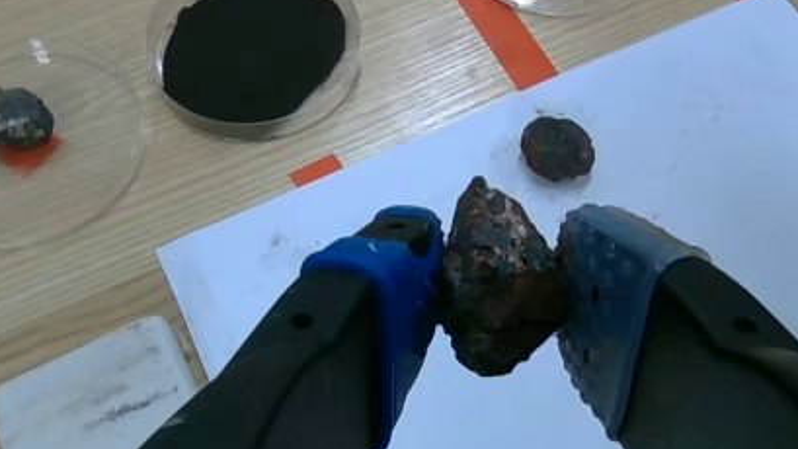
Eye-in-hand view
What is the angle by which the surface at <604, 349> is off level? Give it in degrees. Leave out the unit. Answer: 84
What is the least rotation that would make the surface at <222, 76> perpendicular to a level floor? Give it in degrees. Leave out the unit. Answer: 89
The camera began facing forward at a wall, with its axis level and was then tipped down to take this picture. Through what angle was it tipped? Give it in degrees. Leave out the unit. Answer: 63
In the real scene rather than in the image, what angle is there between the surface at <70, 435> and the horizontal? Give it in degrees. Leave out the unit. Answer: 2
